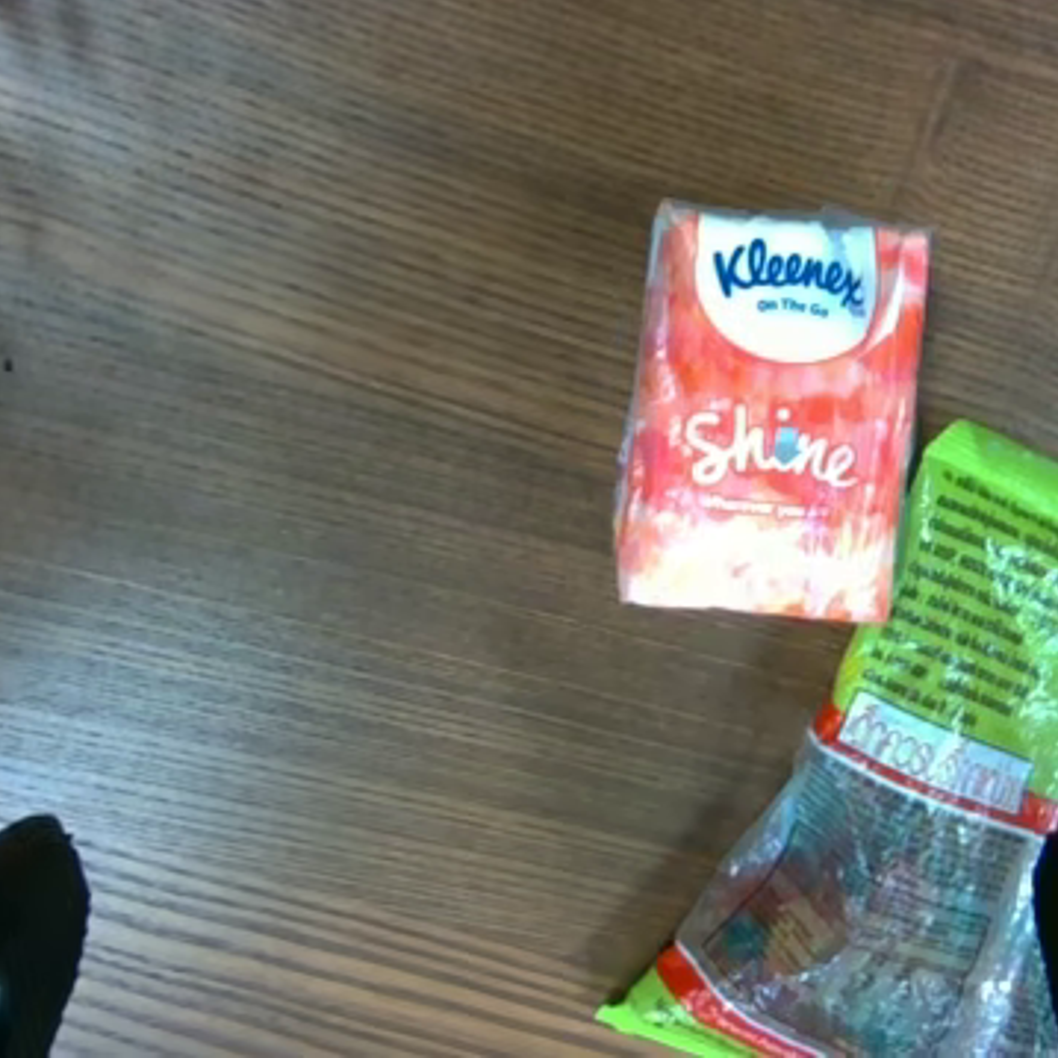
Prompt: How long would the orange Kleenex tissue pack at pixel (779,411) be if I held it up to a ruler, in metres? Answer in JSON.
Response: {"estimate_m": 0.072}

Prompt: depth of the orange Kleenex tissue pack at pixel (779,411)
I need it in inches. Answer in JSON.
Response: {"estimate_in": 6.8}

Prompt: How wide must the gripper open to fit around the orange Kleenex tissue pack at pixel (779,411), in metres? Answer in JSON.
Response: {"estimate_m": 0.051}

